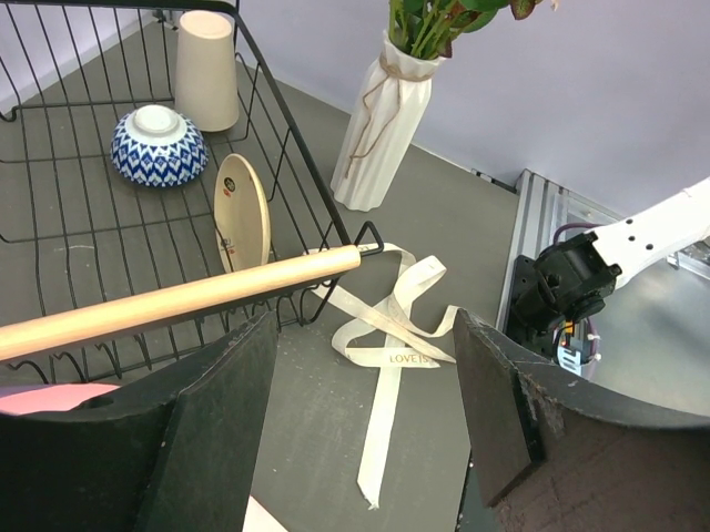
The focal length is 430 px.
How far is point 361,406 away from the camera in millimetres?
477

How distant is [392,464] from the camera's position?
452 millimetres

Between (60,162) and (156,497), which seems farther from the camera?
(60,162)

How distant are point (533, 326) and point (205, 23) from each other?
1.836 feet

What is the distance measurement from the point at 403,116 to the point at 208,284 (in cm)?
31.2

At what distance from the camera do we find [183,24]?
50.5 centimetres

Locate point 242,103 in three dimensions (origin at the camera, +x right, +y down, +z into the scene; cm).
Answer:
(-17.0, -23.4, 61.9)

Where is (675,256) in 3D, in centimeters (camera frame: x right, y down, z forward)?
(56.5, -1.8, 76.9)

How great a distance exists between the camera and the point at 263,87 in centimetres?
71.2

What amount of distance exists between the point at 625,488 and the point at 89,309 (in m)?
0.28

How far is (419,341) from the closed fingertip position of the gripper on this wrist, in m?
0.40

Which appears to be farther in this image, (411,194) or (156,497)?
(411,194)

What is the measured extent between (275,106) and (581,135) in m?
0.51

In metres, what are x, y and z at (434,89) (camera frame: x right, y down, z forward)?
(0.126, -0.304, 0.738)

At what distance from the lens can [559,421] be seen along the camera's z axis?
0.07m

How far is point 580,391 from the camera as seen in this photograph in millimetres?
80

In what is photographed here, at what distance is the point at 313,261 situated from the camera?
31.9cm

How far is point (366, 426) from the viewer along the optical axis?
467 mm

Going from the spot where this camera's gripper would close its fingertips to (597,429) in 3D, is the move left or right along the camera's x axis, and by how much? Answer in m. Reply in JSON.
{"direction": "right", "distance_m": 0.031}

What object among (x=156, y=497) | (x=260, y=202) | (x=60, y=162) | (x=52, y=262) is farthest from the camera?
(x=60, y=162)

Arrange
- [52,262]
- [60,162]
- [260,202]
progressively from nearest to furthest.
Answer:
[260,202], [52,262], [60,162]

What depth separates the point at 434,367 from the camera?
526 millimetres

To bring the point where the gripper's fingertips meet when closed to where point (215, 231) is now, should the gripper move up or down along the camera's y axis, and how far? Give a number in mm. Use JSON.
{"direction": "up", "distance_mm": 63}

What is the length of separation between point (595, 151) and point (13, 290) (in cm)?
84.2

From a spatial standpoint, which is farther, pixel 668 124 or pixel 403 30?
pixel 668 124

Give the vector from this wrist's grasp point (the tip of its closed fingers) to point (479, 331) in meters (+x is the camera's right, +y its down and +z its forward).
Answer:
(0.032, -0.001, -0.029)

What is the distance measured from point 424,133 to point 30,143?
1.976 feet
